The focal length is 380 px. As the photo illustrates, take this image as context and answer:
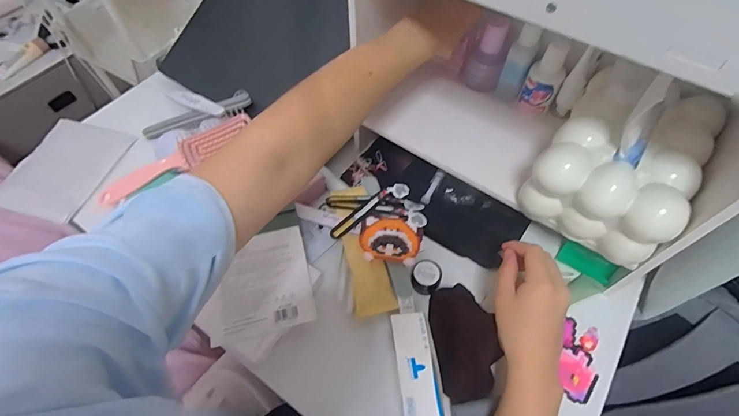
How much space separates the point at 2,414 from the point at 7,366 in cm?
1.8

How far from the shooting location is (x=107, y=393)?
7.34 inches

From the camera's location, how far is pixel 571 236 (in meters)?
0.411

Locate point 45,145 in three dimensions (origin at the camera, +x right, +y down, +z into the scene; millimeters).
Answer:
(-485, -93, 573)

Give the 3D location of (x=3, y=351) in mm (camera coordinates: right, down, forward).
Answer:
(-155, 60, 162)

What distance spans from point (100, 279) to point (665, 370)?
70.6 cm

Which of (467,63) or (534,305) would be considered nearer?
(534,305)

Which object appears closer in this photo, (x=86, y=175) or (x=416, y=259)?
(x=416, y=259)

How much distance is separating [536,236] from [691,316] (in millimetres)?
252

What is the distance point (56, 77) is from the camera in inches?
42.43

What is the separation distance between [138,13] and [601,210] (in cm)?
108.4

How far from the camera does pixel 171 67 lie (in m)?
0.673

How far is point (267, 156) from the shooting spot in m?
0.306

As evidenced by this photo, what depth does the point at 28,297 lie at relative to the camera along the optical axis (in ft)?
0.587

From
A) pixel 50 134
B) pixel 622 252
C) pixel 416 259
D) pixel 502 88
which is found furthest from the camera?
pixel 50 134

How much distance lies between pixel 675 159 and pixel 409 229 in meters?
0.271

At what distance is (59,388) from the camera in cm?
17.0

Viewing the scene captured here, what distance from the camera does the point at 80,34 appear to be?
2.938 feet

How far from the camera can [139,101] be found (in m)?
0.645

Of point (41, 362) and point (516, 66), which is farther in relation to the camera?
point (516, 66)

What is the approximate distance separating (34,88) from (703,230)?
1.447m

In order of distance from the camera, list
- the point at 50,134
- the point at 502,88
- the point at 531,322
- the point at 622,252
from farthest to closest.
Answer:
the point at 50,134, the point at 502,88, the point at 622,252, the point at 531,322

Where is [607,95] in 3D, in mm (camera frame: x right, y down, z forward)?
(242, -114, 390)
